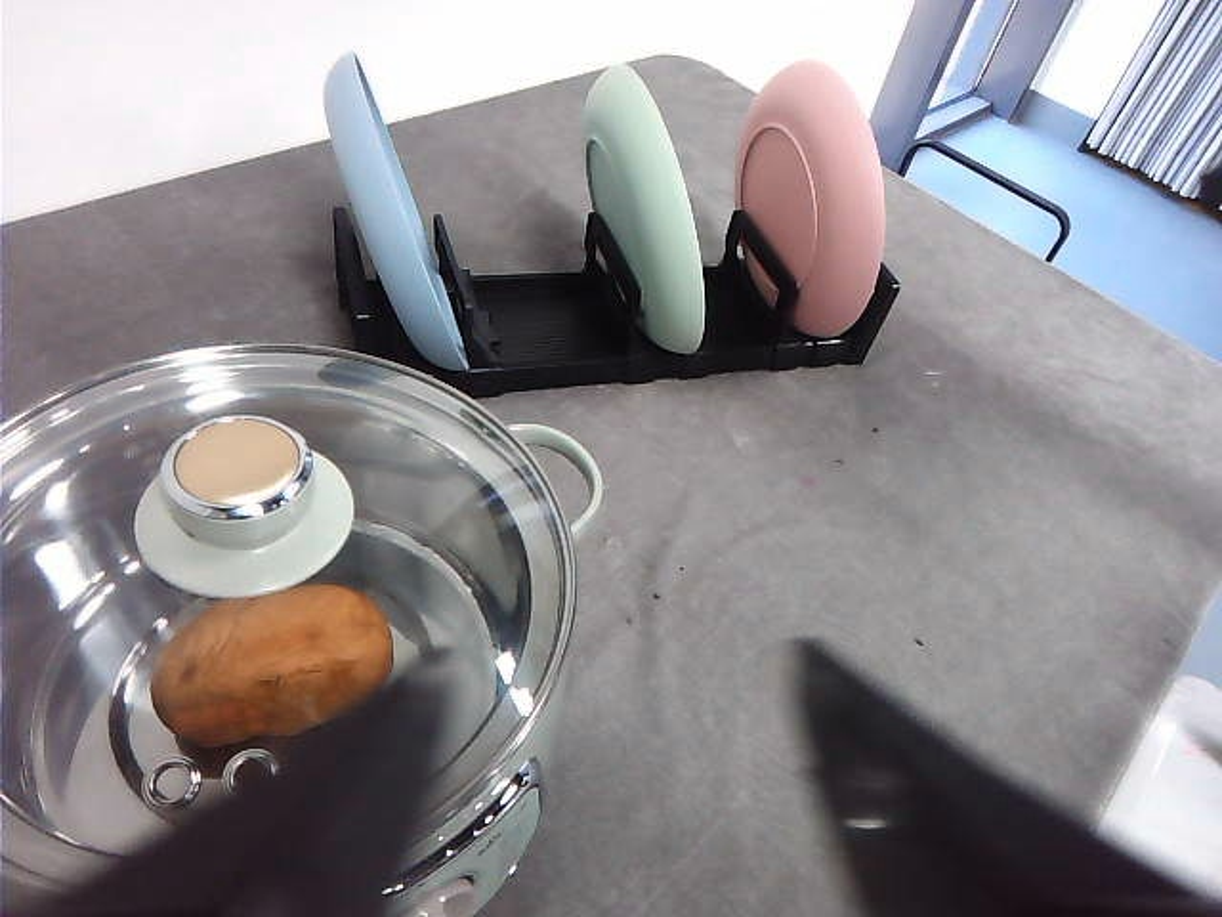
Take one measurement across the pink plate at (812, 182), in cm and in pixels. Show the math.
Actual size ≈ 17.4 cm
Opposite edges: (766, 85), (867, 303)
Size in the image = √((867 - 766)² + (303 - 85)²) = 240 px
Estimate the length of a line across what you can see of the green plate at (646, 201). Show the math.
Actual size ≈ 19.3 cm
Opposite edges: (606, 72), (680, 353)
Size in the image = √((680 - 606)² + (353 - 72)²) = 291 px
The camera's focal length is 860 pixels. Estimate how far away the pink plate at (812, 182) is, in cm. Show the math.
Depth = focal length × actual size / size in the image = 860 × 17.4 / 240 = 62.3 cm
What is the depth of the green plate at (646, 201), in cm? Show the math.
Depth = focal length × actual size / size in the image = 860 × 19.3 / 291 = 57.0 cm
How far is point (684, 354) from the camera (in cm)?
65.6
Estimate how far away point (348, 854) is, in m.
0.095
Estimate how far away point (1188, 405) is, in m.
0.782
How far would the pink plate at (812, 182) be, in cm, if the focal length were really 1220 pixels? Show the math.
Depth = focal length × actual size / size in the image = 1220 × 17.4 / 240 = 88.5 cm
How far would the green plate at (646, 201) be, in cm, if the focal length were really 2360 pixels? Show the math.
Depth = focal length × actual size / size in the image = 2360 × 19.3 / 291 = 156.5 cm
